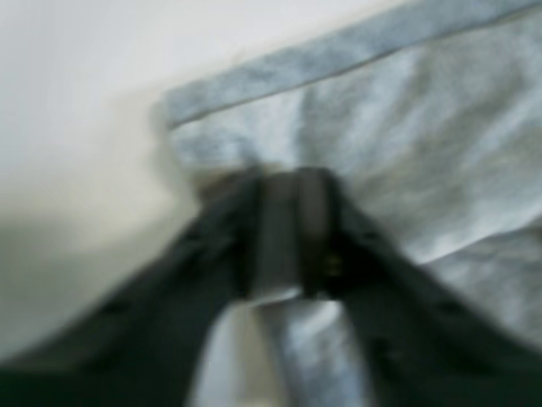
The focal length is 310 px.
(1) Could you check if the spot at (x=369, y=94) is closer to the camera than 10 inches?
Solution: yes
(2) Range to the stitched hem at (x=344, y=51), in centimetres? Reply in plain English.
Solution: The distance between the lens and the stitched hem at (x=344, y=51) is 11.8 centimetres.
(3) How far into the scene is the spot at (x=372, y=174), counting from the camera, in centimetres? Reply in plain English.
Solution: The depth of the spot at (x=372, y=174) is 11.7 centimetres.
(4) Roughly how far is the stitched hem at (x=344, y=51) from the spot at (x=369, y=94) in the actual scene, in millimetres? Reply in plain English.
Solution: As the crow flies, the stitched hem at (x=344, y=51) to the spot at (x=369, y=94) is 19 millimetres.
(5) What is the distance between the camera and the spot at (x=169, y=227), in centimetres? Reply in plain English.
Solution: The depth of the spot at (x=169, y=227) is 13.8 centimetres.
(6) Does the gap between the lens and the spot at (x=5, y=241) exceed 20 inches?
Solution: no
